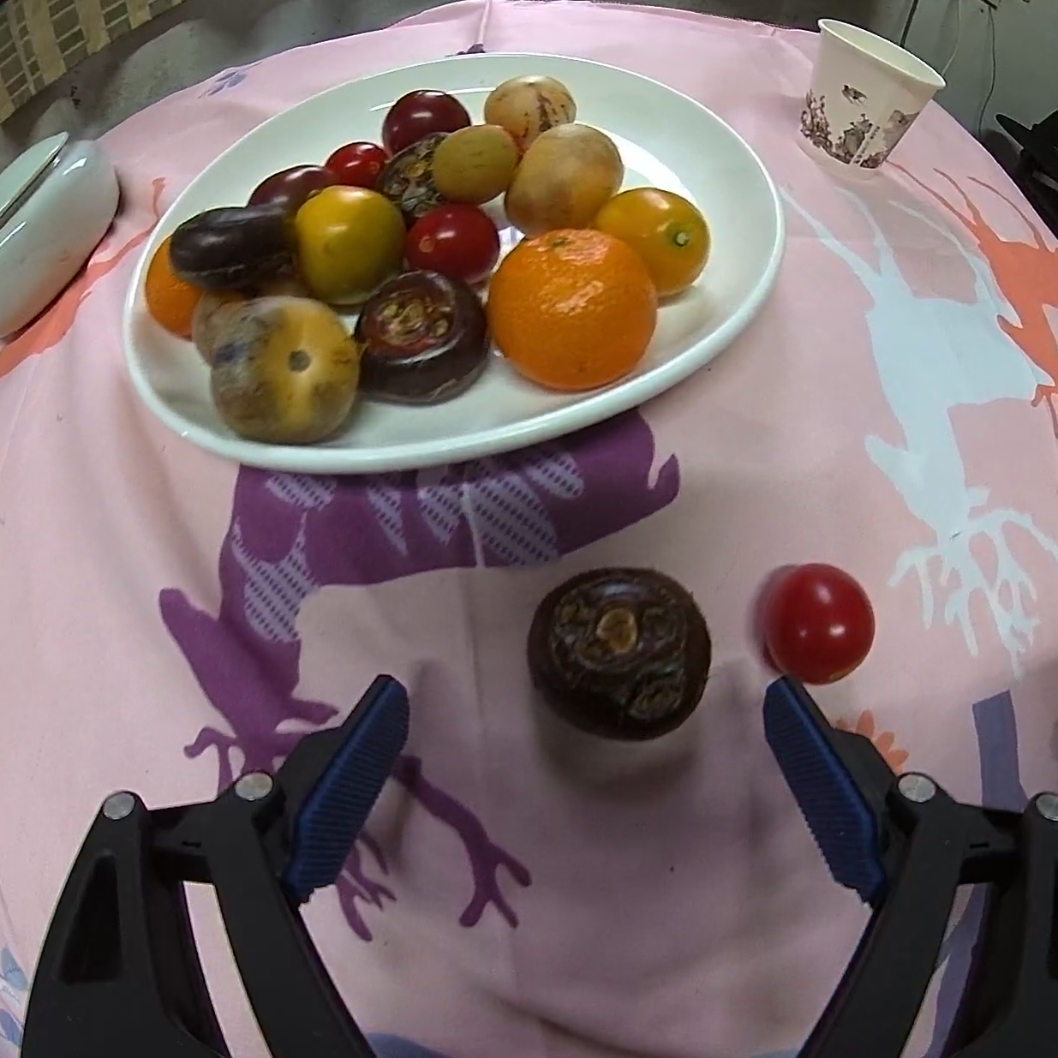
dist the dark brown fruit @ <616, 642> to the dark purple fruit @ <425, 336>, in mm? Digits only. 95
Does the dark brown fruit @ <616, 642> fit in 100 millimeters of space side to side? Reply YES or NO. YES
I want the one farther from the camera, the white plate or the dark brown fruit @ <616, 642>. white plate
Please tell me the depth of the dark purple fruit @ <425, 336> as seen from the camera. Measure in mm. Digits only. 132
